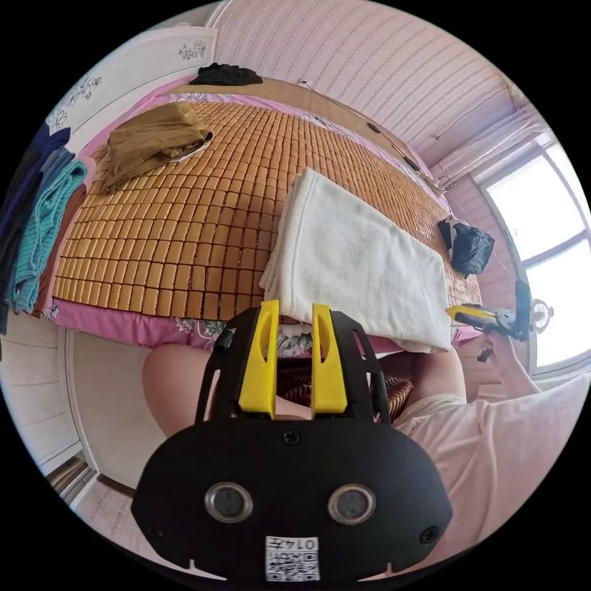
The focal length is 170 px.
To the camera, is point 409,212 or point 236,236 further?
point 409,212

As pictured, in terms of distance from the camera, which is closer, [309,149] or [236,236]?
[236,236]

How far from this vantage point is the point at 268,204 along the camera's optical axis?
11.63 inches

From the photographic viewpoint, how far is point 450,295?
52.5 centimetres

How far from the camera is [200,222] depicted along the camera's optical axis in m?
0.241

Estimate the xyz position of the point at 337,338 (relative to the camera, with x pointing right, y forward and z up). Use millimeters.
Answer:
(22, 91, -20)

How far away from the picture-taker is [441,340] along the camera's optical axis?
31.3 cm

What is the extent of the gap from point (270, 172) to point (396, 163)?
86.2cm

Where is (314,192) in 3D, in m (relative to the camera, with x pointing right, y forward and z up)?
(0.026, 0.235, 0.166)

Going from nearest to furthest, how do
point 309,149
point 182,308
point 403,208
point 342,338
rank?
1. point 342,338
2. point 182,308
3. point 309,149
4. point 403,208

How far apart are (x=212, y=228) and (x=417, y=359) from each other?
0.659m

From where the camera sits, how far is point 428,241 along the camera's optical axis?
0.547m

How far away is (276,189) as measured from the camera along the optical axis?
312 millimetres

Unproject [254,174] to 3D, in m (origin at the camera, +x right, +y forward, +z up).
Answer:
(-0.091, 0.305, 0.269)

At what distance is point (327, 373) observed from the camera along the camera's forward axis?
7.3 centimetres

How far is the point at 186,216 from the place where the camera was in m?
0.234

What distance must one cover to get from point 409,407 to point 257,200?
1.794 feet

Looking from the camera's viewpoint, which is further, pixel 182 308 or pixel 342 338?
pixel 182 308

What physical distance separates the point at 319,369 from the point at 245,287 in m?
0.198

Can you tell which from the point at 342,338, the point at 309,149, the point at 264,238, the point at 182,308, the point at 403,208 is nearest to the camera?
the point at 342,338

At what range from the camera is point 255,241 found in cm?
27.3

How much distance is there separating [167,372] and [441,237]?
1.057 metres

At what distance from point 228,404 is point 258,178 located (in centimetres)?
38.9
